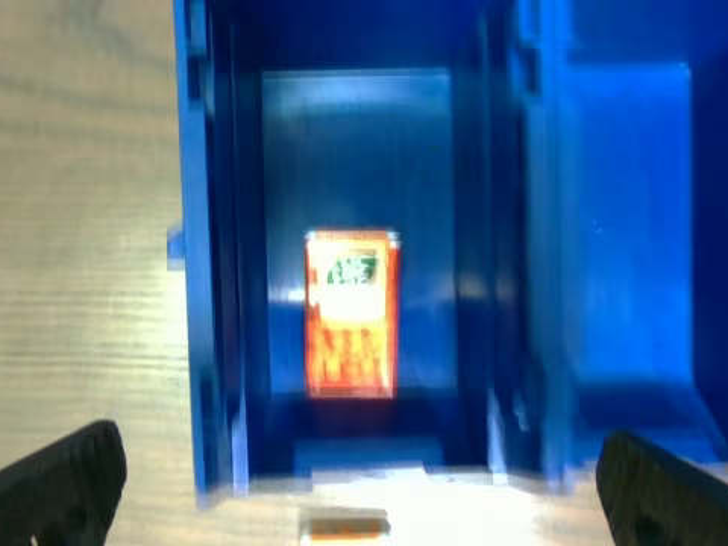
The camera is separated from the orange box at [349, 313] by 16.6 cm.
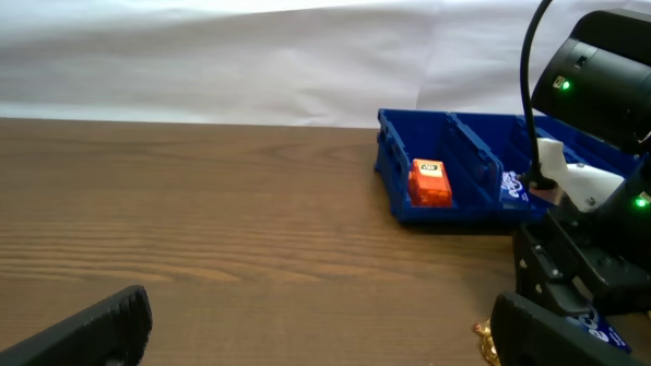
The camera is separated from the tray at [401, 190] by 38.5 cm.
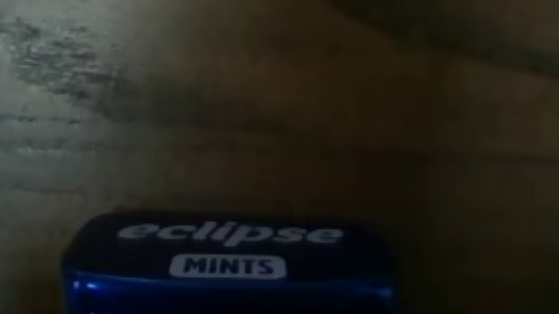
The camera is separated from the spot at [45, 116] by 8.9 cm.
